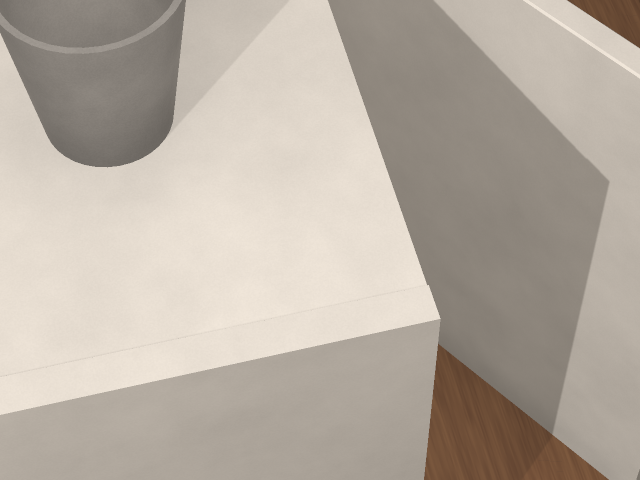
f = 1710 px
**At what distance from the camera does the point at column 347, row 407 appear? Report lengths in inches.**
Approx. 28.2 in

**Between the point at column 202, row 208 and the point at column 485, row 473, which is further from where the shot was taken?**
The point at column 485, row 473

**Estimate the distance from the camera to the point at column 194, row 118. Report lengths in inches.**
Approx. 29.0 in

